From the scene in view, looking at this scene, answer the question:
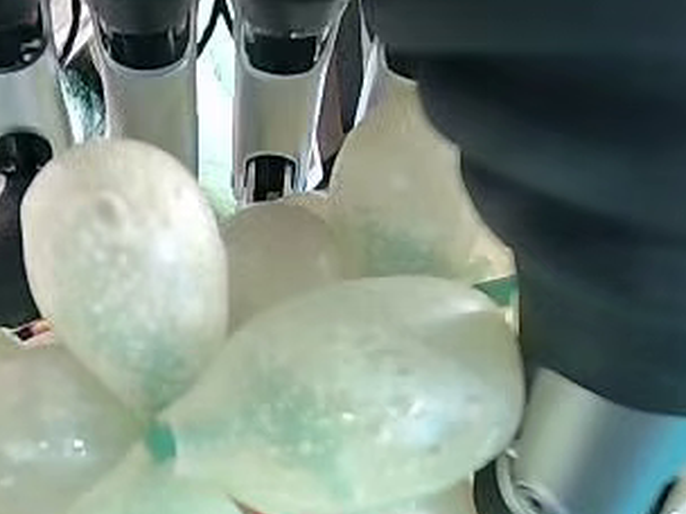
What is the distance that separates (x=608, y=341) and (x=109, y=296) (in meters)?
0.052

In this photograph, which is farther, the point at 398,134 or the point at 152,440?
the point at 398,134

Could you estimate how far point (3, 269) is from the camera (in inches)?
3.63

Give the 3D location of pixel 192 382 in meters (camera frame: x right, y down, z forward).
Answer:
(-0.018, 0.015, 0.084)

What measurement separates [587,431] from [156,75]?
0.106 m

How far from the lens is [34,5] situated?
111 mm

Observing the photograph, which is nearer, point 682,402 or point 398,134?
point 682,402

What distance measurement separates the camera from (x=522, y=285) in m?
0.077

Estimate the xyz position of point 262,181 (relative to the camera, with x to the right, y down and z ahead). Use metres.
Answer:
(-0.019, -0.017, 0.167)

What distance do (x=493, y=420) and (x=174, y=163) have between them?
47mm

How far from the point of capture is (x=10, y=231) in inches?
3.94

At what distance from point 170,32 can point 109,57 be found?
0.017 meters

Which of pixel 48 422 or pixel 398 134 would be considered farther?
pixel 398 134

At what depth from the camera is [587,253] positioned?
67mm

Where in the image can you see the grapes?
[134, 427]

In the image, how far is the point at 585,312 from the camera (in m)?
0.072

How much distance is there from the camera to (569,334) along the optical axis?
7.5cm

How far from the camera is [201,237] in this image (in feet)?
0.274
